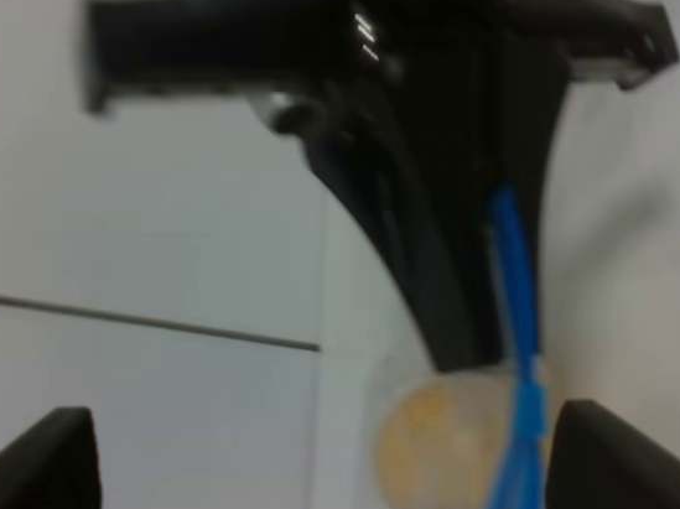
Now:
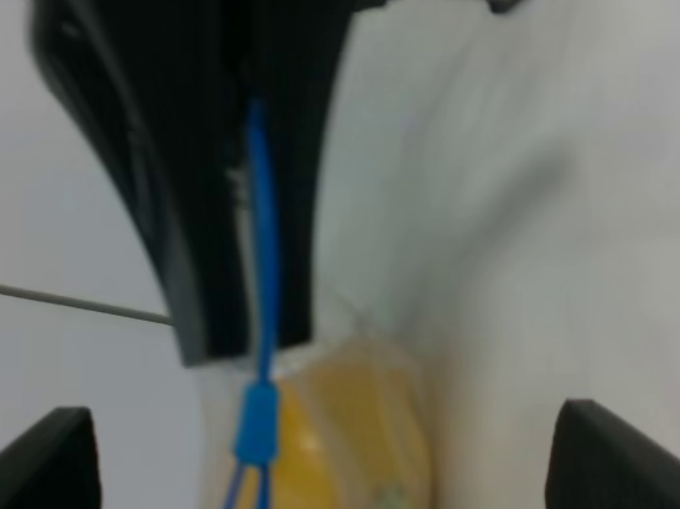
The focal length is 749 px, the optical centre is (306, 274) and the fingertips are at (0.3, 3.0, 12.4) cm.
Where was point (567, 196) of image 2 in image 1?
[664, 226]
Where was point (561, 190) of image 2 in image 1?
[658, 221]
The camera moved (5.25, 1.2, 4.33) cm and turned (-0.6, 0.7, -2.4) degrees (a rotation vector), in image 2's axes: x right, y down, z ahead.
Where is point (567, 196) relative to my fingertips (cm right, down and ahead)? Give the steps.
Match in image 1: (664, 226)
Lens distortion: small
Corrected for the turn = (664, 226) rotated by (0.6, -0.7, 2.4) degrees = (655, 233)
Disparity in x = 655 - 567 = 88 px
Pixels from centre = 655 - 306 = 349 px
Depth = (focal length · move right - pixels from centre · move ahead) / disparity = (749 · 5.25 - 349 · 4.33) / 88 = (3932.25 - 1511.17) / 88 = 2421.08 / 88 = 27.5 cm
Right of the camera = (x - centre x) · depth / focal length = (567 - 306) · 27.5 / 749 = 9.6 cm
Down from the camera = (y - centre y) · depth / focal length = (196 - 274) · 27.5 / 749 = -2.9 cm
From the fingertips = (right, down, depth) - fingertips = (9.6, -2.9, 27.5) - (0.3, 3.0, 12.4) = (9.3, -5.9, 15.1) cm
Between the fingers? no
